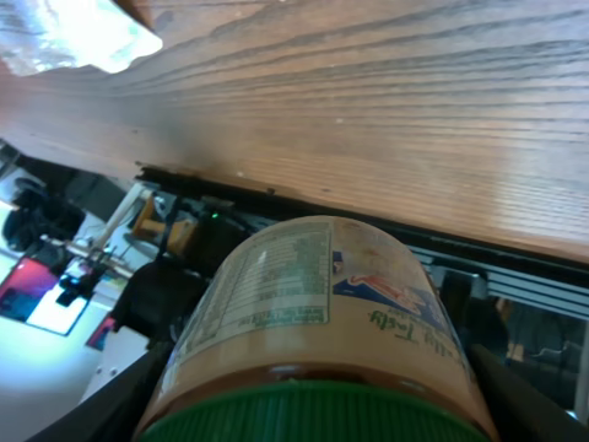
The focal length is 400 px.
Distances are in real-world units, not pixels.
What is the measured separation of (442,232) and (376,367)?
27.6 cm

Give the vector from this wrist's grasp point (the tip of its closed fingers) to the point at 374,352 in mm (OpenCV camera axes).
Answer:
(5, -12, -28)

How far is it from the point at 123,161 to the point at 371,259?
535 mm

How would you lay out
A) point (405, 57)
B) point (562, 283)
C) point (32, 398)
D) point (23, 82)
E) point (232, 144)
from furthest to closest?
point (32, 398) → point (23, 82) → point (232, 144) → point (562, 283) → point (405, 57)

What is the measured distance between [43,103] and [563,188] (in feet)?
1.778

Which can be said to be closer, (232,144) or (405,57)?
(405,57)

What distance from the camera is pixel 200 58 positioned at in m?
0.264

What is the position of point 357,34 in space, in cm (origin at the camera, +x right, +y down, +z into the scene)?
(3.1, -8.9, 18.7)

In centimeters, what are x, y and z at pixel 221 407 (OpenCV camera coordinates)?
(-1.1, 2.9, 6.2)

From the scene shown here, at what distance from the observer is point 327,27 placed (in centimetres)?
19.3

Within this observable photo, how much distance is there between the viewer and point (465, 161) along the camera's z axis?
22.8 centimetres

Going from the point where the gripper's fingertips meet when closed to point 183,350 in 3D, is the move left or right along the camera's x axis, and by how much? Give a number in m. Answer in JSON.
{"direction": "left", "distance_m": 0.030}

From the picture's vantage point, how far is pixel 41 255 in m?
2.963

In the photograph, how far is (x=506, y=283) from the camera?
0.308 meters

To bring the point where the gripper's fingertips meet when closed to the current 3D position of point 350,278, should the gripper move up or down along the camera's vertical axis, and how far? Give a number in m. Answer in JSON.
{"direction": "up", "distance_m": 0.022}

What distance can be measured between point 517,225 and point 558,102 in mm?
116

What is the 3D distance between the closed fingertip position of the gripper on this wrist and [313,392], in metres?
0.035

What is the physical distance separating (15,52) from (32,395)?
4163mm

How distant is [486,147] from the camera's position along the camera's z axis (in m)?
0.210

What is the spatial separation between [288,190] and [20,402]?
4.164m

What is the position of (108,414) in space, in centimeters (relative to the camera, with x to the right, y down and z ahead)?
(-2.9, 3.1, 6.6)

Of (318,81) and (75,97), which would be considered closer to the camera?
(318,81)

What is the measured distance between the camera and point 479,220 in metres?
0.277

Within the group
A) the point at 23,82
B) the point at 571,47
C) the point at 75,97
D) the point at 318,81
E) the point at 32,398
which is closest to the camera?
the point at 571,47

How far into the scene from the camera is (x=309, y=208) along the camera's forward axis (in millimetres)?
392

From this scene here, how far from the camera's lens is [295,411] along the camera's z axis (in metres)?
0.059

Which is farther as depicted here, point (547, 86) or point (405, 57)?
point (405, 57)
